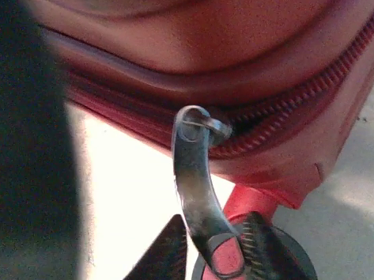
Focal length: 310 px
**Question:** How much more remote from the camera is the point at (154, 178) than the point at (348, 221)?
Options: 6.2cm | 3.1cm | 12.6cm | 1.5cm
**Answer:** 6.2cm

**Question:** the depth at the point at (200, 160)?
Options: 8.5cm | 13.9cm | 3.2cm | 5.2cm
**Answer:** 8.5cm

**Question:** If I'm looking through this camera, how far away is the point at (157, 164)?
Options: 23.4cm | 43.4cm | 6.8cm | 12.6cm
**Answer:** 23.4cm

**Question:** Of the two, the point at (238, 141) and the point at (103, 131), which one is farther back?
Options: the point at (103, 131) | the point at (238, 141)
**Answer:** the point at (103, 131)

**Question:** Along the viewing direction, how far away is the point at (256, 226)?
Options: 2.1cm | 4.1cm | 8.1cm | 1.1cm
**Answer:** 8.1cm

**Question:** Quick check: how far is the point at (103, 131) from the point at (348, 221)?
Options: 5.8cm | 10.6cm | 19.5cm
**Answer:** 19.5cm

